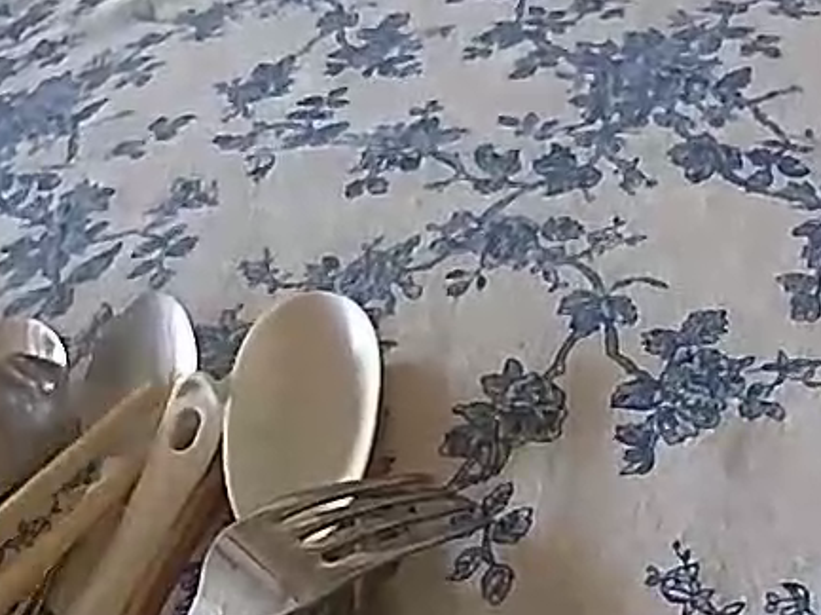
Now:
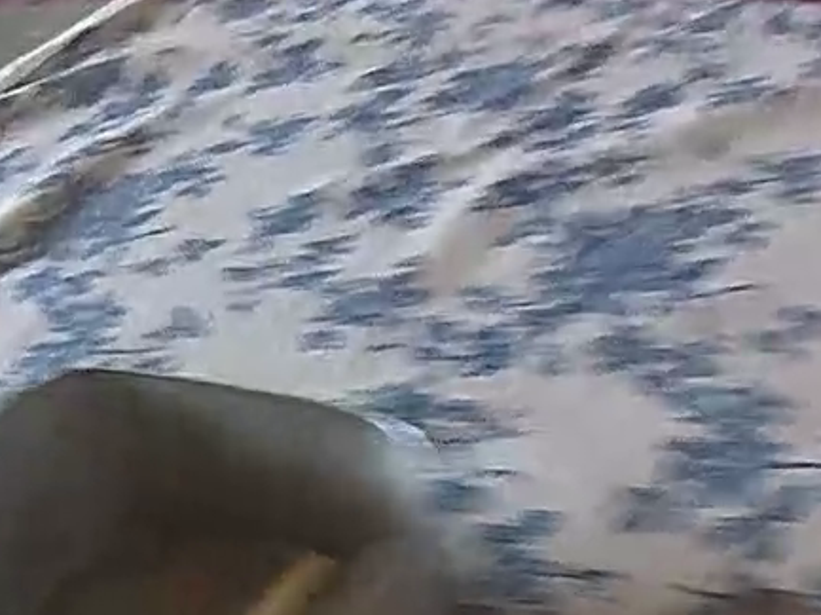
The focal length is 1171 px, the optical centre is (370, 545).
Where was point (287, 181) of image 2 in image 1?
out of view
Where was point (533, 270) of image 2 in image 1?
out of view
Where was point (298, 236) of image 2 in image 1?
out of view
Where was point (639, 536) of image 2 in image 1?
out of view
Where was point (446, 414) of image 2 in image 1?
out of view
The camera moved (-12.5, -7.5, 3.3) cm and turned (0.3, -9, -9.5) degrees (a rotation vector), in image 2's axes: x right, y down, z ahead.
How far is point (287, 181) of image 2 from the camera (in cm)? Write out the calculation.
In image 1: out of view, so can't triangulate
Depth ~ 47.8 cm
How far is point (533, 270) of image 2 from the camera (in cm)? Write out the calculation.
In image 1: out of view, so can't triangulate
Depth ~ 39.8 cm
